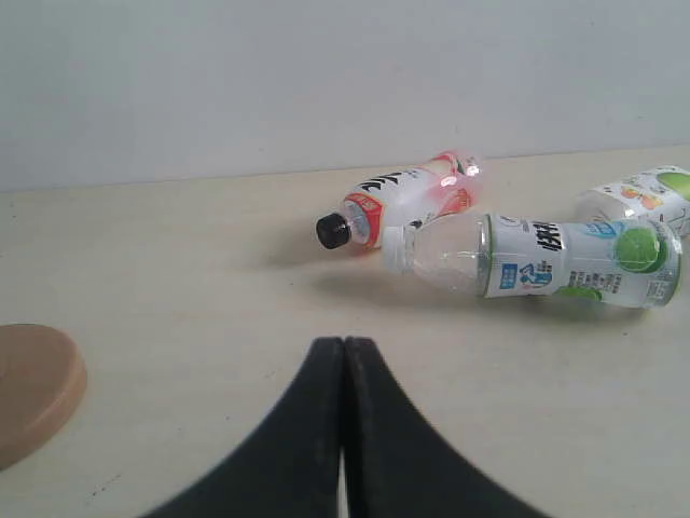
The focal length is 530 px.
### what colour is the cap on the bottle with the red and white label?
the cap on that bottle is black.

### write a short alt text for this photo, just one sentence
three drink bottles lie on their sides on a table, with part of a round object at the left edge.

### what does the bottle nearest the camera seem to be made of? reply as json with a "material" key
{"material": "clear plastic"}

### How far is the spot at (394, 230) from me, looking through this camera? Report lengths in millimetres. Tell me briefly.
The depth is 444 mm.

